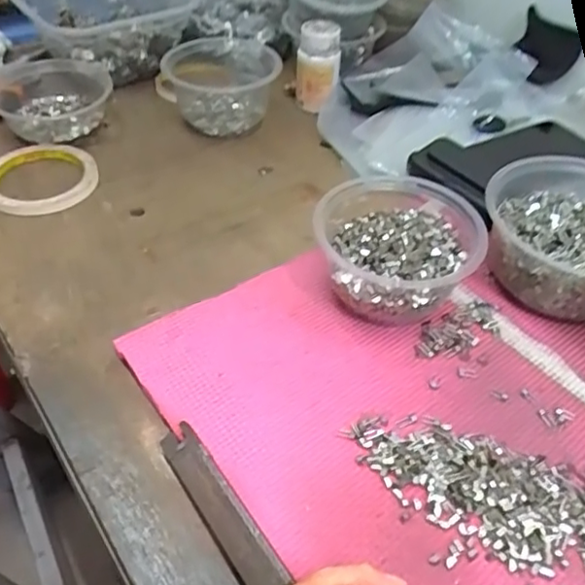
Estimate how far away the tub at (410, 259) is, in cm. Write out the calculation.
Endpoints: (314, 236), (487, 236)
True size ≈ 12.5 cm
Apparent size = 487 − 314 = 173 px
Focal length ≈ 610 px
Depth = focal length × true size ÷ apparent size = 610 × 12.5 ÷ 173 = 44.1 cm
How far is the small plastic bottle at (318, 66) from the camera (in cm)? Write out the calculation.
Endpoints: (321, 19), (314, 113)
True size ≈ 10.0 cm
Apparent size = √((321 − 314)² + (113 − 19)²) = 94 px
Depth = focal length × true size ÷ apparent size = 610 × 10.0 ÷ 94 = 64.9 cm
